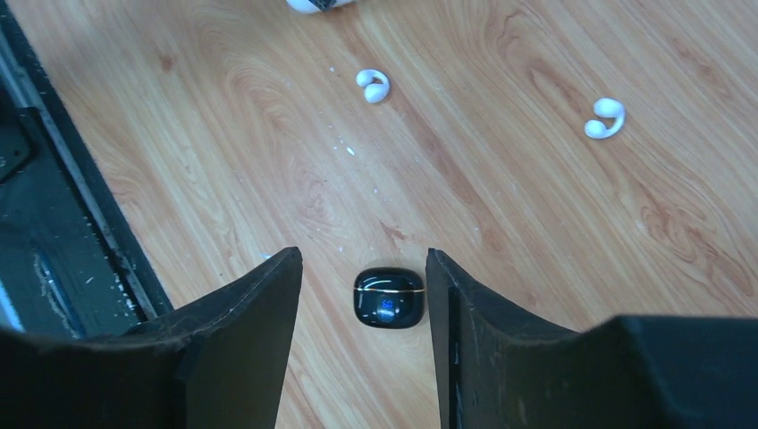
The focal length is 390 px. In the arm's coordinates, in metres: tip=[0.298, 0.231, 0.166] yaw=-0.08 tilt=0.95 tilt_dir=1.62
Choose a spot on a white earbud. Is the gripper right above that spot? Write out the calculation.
White earbud: pixel (377, 89)
Where the gripper would land: (405, 247)
Gap right in the picture ~ -0.018 m
Gap up in the picture ~ 0.120 m
Picture right, in the arm's axes = (cos(yaw), sin(yaw)) = (cos(-0.08), sin(-0.08)) = (0.997, -0.080)
Picture up, in the arm's axes = (-sin(yaw), cos(yaw)) = (0.080, 0.997)
Move = gap right * picture right + gap up * picture up = -0.018 * (0.997, -0.080) + 0.120 * (0.080, 0.997) = (-0.008, 0.121) m
Target = tip + move = (0.298, 0.231) + (-0.008, 0.121) = (0.290, 0.352) m
Length of the move = sqrt((-0.008)**2 + 0.121**2) = 0.121 m
Lined up (within 0.02 m)? 0.121 >= 0.02, so no
